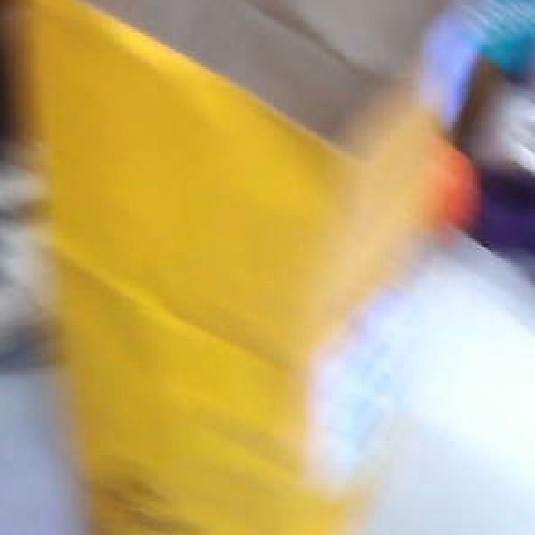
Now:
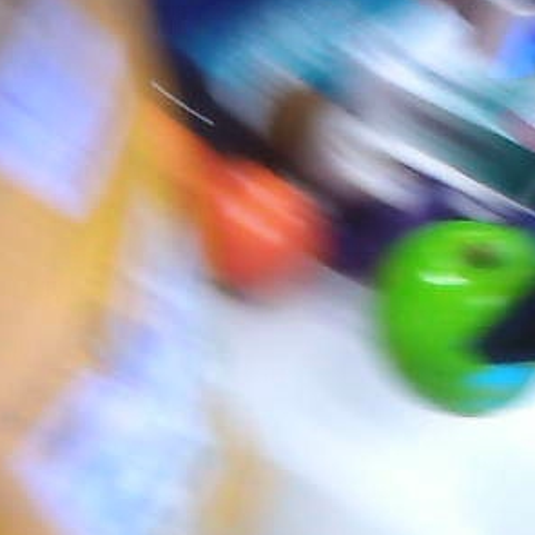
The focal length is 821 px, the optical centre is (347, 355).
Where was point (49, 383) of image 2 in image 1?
[365, 276]
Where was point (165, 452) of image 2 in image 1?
[392, 366]
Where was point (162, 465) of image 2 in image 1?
[387, 377]
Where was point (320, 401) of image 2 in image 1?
[446, 355]
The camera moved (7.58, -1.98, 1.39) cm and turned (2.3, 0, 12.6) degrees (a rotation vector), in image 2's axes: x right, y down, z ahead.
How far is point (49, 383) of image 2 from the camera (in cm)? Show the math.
Same point in image 1: (365, 276)
Lens distortion: small
Without the rotation = (365, 276) rotated by (-2.3, 0, -12.6) degrees = (351, 307)
Shift in x = 351 - 49 = 302 px
Pixels from centre = 351 - 347 = 4 px
Depth = (focal length * move right - pixels from centre * move ahead) / shift = (821 * 7.58 - 4 * 1.39) / 302 = (6223.18 - 5.56) / 302 = 6217.62 / 302 = 20.6 cm
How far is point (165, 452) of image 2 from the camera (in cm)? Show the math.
Same point in image 1: (392, 366)
Lens distortion: small
Without the rotation = (392, 366) rotated by (-2.3, 0, -12.6) degrees = (397, 389)
Shift in x = 397 - 165 = 232 px
Pixels from centre = 397 - 347 = 50 px
Depth = (focal length * move right - pixels from centre * move ahead) / shift = (821 * 7.58 - 50 * 1.39) / 232 = (6223.18 - 69.5) / 232 = 6153.68 / 232 = 26.5 cm
